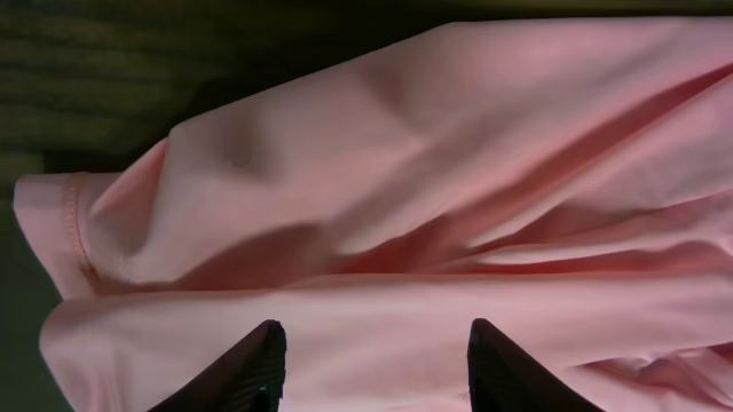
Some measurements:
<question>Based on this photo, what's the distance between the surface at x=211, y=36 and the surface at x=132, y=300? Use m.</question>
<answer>Roughly 0.098 meters</answer>
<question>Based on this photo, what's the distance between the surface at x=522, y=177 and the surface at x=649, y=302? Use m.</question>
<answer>Roughly 0.096 meters</answer>
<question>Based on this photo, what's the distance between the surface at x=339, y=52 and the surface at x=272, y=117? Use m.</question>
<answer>Roughly 0.038 meters</answer>
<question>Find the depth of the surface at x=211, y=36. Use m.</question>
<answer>Roughly 0.134 meters</answer>
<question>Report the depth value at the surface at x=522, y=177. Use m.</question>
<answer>Roughly 0.157 meters</answer>
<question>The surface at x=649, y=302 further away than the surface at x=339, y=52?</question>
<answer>Yes</answer>
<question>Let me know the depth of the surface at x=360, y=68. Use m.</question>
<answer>Roughly 0.136 meters</answer>
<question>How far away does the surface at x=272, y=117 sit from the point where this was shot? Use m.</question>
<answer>Roughly 0.131 meters</answer>
